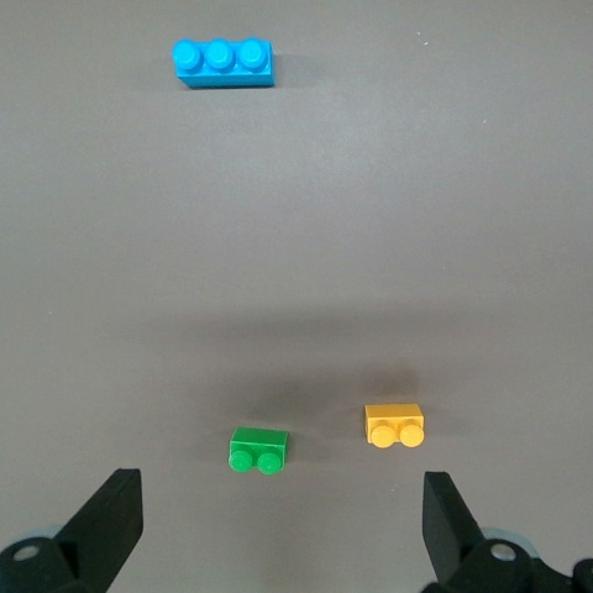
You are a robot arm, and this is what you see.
(1) Does a band rising from the image's bottom edge touch the block at (219, 62) before it touches the green brick at (255, 447)?
Solution: No
(2) Are both of these false from the camera's view: 'the green brick at (255, 447) is right of the gripper' and 'the gripper is left of the green brick at (255, 447)'?
Solution: Yes
(3) If the gripper swept sideways toward the green brick at (255, 447), which of its sides, left or right, would the gripper reach last, as seen from the camera?
Solution: Left
(4) With y pointing up, when moving the mouse from the block at (219, 62) to the green brick at (255, 447), is the vertical offset negative or positive?
Solution: Negative
